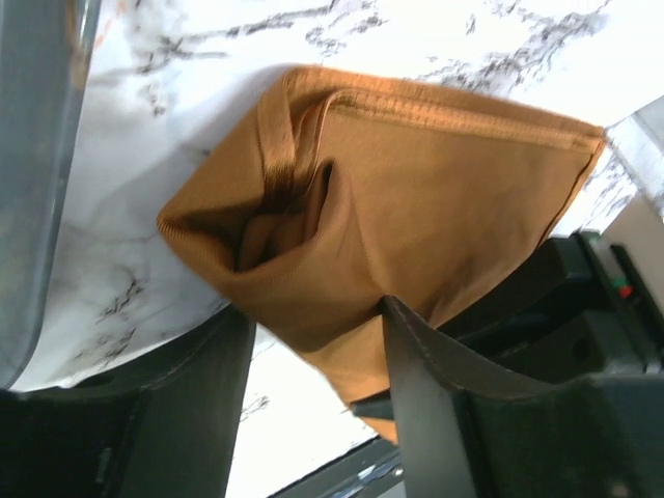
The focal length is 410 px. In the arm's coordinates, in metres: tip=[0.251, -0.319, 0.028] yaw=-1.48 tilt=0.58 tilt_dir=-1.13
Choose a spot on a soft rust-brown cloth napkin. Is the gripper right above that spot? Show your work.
Soft rust-brown cloth napkin: at (425, 212)
Going straight down, the gripper lands at: (317, 305)
Gap right in the picture ≈ 0.059 m
Gap up in the picture ≈ 0.015 m
Picture right, in the arm's axes = (cos(yaw), sin(yaw)) = (cos(-1.48), sin(-1.48)) = (0.091, -0.996)
Picture up, in the arm's axes = (-sin(yaw), cos(yaw)) = (0.996, 0.091)
Move = gap right * picture right + gap up * picture up = 0.059 * (0.091, -0.996) + 0.015 * (0.996, 0.091) = (0.020, -0.057) m
Target = tip + move = (0.251, -0.319) + (0.020, -0.057) = (0.271, -0.376) m
Length of the move = sqrt(0.020^2 + (-0.057)^2) = 0.060 m
Lined up (within 0.02 m)? 0.060 >= 0.02, so no
